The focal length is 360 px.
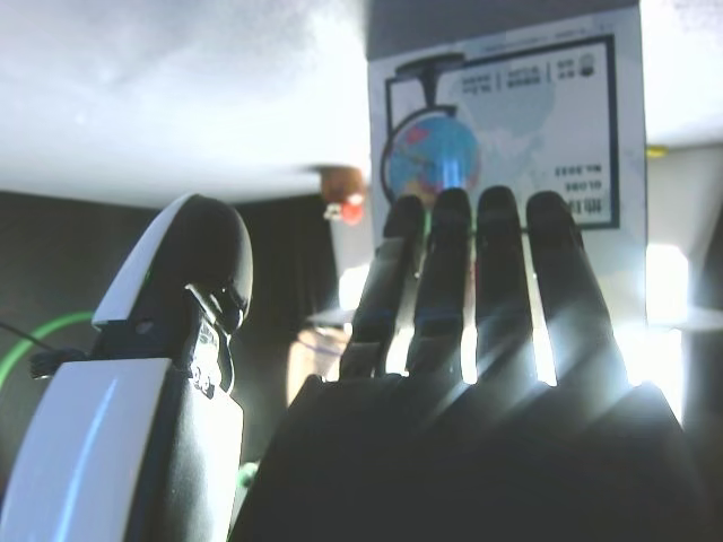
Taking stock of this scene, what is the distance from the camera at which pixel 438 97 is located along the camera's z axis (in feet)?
0.681

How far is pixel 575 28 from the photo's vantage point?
0.184m

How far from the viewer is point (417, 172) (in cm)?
21.5

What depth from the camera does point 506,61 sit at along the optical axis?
0.195 meters

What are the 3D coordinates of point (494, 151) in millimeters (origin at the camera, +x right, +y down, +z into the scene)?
(62, -69, 200)

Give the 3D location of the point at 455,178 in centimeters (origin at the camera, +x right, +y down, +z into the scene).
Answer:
(4.2, -5.5, 20.8)

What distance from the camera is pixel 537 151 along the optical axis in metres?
0.194

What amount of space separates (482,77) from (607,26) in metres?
0.067

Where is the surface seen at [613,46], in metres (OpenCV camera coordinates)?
(0.120, -0.119, 0.179)

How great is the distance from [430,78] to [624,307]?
0.169 m

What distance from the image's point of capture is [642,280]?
7.19 inches

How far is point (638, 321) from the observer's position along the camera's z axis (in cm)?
18.4

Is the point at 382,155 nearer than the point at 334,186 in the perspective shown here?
Yes

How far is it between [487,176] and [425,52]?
8.4 cm

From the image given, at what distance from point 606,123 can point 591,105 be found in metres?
0.012

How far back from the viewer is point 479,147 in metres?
0.203

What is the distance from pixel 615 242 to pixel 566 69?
0.096 meters

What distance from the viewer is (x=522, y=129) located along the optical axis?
195mm

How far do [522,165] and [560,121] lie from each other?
3.0 cm
